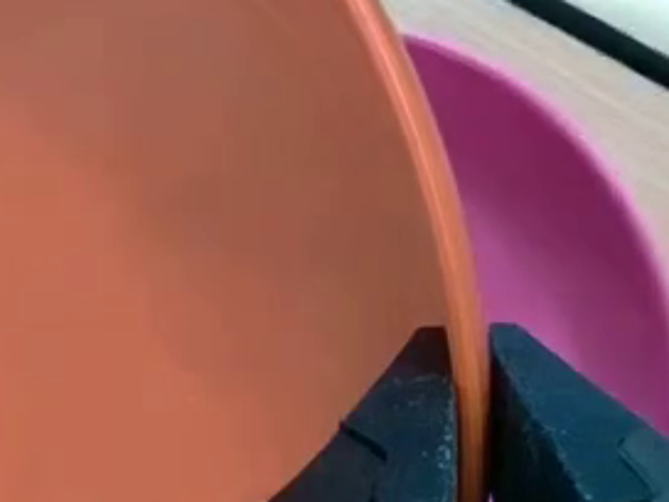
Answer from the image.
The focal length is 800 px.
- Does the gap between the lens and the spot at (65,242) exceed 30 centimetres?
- No.
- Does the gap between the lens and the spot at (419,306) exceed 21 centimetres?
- No.
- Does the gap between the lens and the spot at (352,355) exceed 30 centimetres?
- No.
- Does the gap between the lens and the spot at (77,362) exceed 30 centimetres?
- No.
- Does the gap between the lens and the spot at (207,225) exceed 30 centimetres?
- No.
